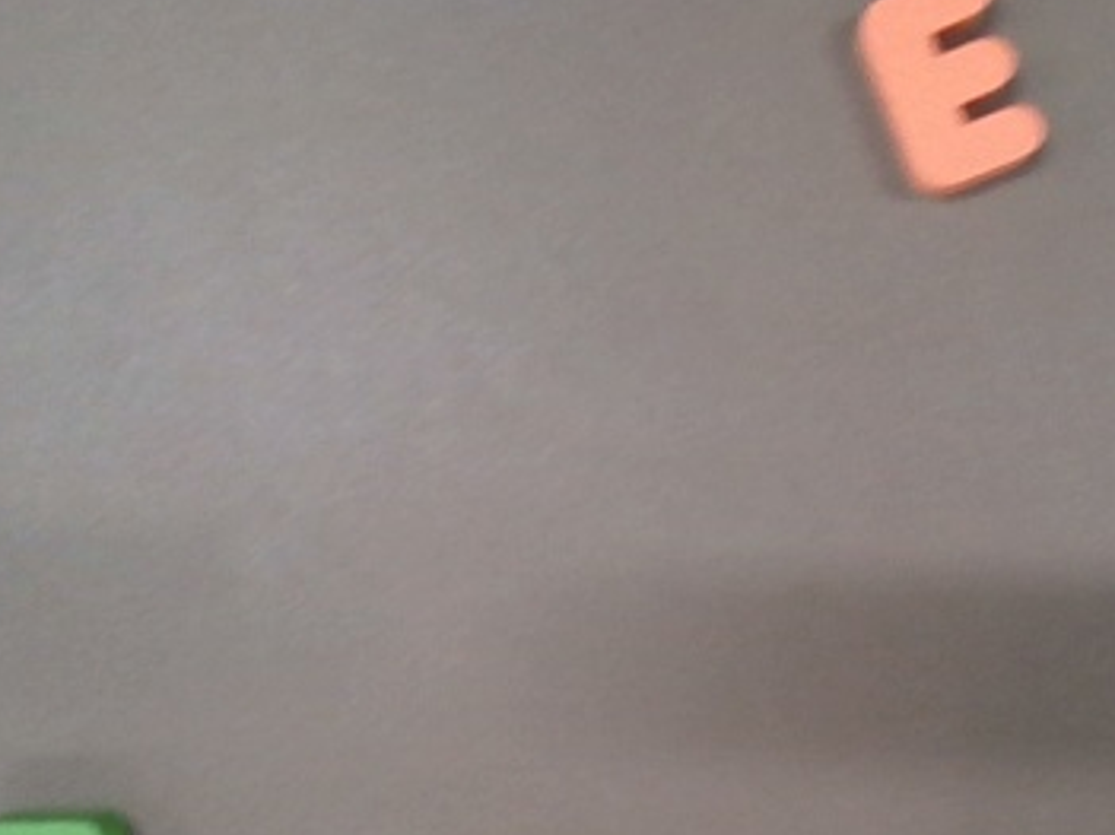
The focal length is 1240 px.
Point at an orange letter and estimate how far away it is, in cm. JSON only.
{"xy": [951, 87], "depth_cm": 19.2}
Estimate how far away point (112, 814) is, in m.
0.214
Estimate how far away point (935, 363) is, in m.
0.202
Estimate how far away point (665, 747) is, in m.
0.208
